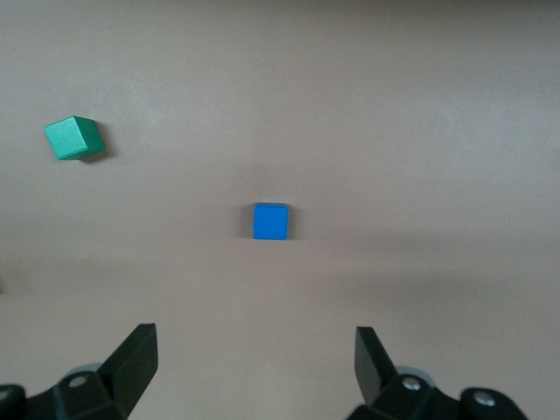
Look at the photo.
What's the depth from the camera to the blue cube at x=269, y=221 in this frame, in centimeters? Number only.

49.6

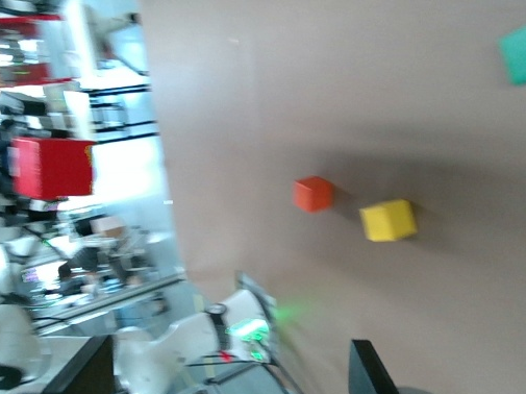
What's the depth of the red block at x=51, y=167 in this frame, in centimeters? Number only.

36.3

